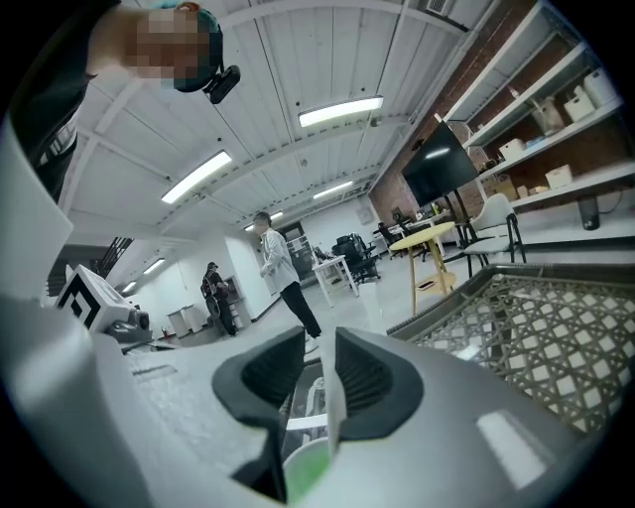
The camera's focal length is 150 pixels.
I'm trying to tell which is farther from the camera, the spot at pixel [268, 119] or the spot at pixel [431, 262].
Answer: the spot at pixel [431, 262]
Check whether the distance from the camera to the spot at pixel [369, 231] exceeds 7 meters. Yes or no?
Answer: no
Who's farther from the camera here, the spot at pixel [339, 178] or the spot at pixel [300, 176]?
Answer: the spot at pixel [339, 178]
